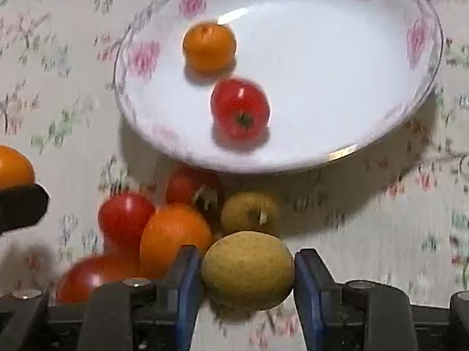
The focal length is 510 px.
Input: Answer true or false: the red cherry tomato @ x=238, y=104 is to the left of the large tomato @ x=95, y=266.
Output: false
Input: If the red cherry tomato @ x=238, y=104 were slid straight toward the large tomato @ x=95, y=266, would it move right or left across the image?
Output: left
